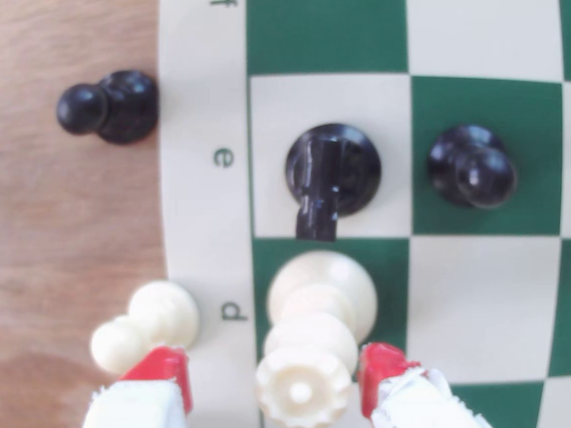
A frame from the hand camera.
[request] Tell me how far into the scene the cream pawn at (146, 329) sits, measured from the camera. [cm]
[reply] Approx. 13.5 centimeters
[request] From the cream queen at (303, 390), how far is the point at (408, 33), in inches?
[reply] Approx. 3.3 inches
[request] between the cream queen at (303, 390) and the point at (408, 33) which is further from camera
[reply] The point at (408, 33)
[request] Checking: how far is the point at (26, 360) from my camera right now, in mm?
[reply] Approx. 163 millimeters
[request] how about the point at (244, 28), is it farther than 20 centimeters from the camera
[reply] No
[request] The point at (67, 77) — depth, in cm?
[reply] Approx. 14.6 centimeters
